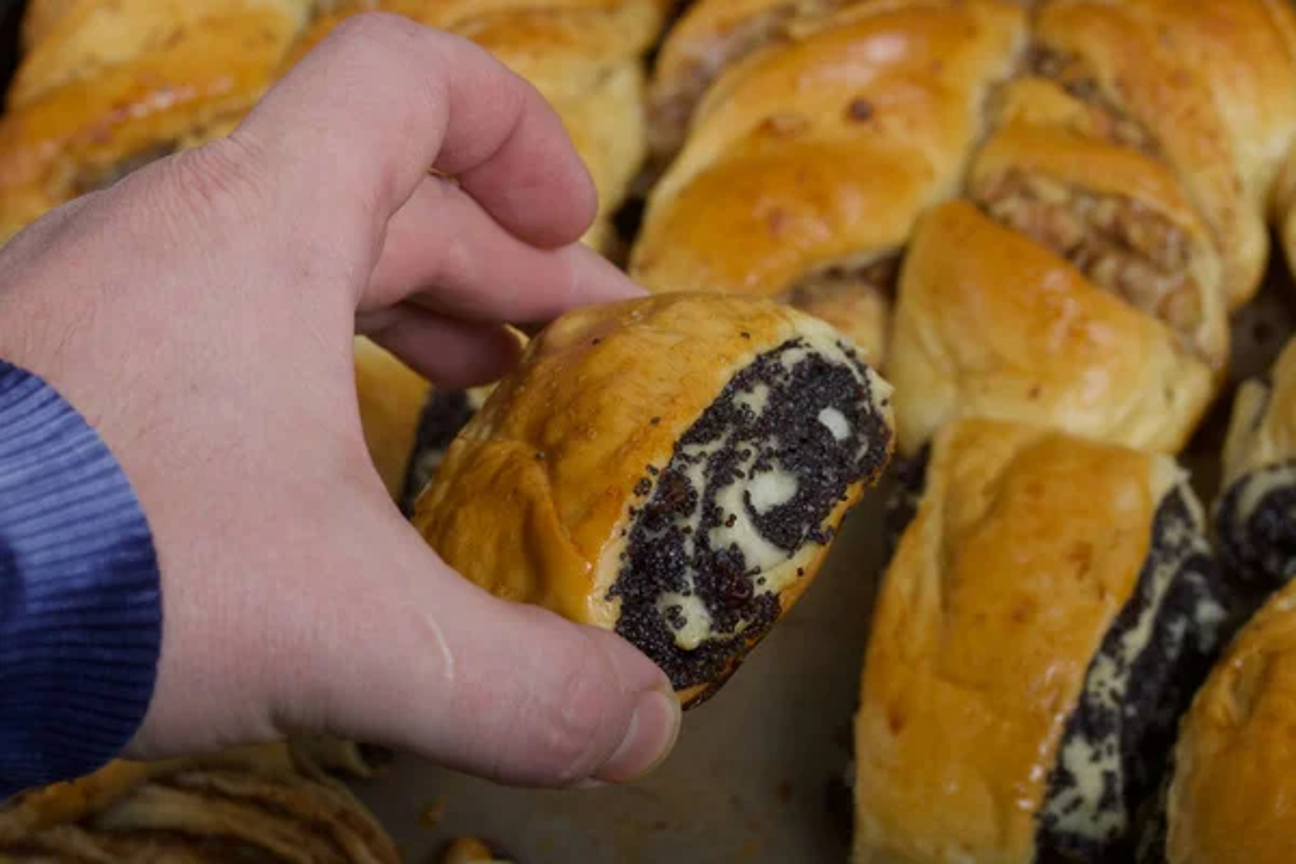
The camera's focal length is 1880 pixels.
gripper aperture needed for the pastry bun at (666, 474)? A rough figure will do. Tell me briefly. 6 cm wide.
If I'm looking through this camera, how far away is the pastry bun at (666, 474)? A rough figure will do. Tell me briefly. 28 cm.
